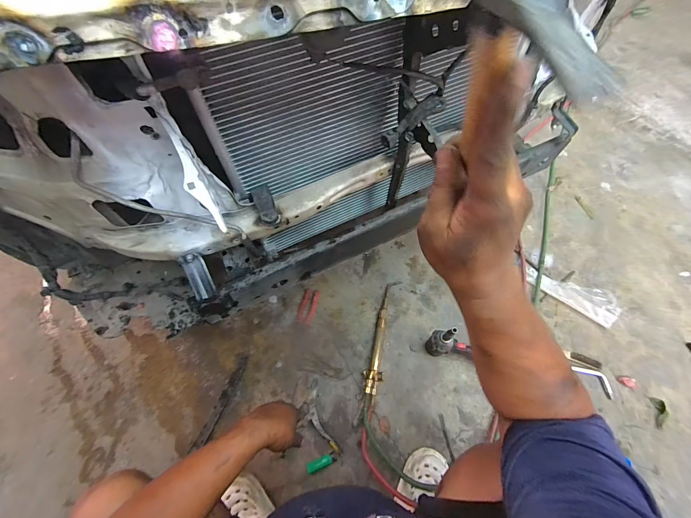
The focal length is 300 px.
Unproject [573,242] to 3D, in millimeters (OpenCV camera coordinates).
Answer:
(821, -57, 1076)

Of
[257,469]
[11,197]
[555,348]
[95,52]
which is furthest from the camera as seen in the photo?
[257,469]

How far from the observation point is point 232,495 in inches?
27.81

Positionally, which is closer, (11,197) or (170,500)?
(170,500)

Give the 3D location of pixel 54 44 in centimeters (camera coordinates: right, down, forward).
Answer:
(-21.1, -15.5, 21.6)

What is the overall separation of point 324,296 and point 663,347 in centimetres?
107.0

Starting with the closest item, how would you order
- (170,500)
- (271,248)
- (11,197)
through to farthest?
1. (170,500)
2. (11,197)
3. (271,248)

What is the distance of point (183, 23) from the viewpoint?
0.226 m

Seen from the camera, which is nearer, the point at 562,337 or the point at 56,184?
the point at 56,184

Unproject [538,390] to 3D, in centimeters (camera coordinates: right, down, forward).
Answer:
(20.5, 14.0, 31.7)

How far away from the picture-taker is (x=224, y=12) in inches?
8.99

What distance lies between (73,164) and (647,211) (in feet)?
5.670

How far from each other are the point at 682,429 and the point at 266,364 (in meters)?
1.207

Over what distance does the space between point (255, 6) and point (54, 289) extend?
0.612 meters

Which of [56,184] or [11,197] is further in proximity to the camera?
[11,197]

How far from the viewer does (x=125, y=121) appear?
1.283 ft

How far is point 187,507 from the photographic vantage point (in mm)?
383

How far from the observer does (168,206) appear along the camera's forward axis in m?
0.475

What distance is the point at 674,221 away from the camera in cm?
114.4

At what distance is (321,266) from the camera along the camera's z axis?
682 mm

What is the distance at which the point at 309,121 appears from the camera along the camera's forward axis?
1.738ft

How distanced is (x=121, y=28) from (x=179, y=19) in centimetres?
4.1

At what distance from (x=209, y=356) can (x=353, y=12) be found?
922 mm
